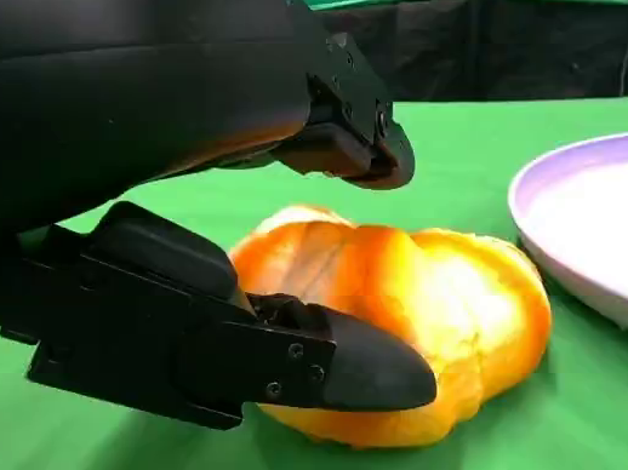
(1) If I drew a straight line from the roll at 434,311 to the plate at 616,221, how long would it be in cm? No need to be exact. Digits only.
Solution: 16
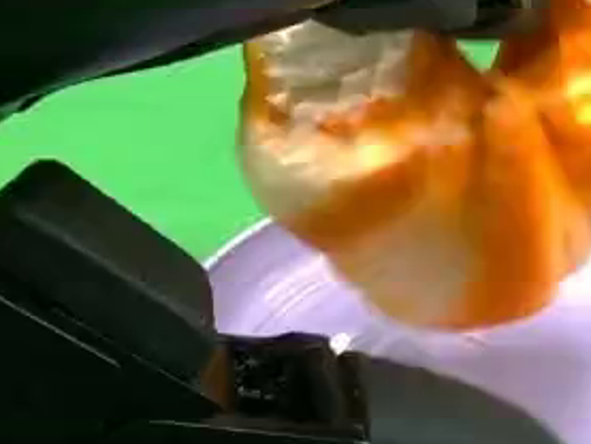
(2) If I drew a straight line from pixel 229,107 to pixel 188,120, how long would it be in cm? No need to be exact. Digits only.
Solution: 2
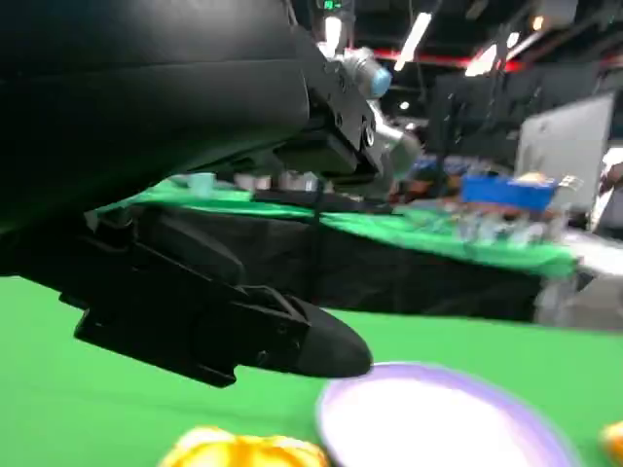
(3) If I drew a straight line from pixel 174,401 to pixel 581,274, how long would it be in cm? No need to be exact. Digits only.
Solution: 110
